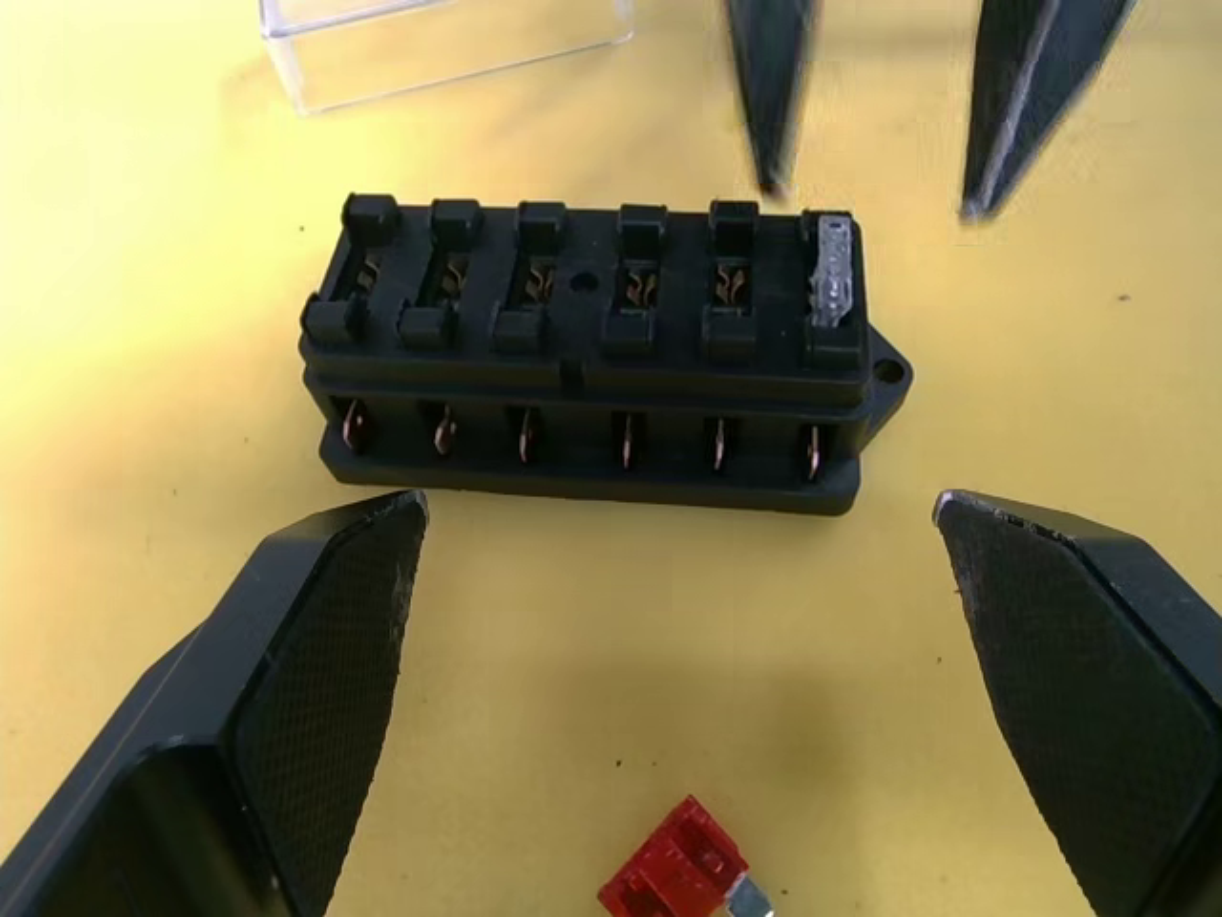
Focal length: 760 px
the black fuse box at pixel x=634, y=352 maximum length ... 11.4 cm.
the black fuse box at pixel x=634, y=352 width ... 5.4 cm.
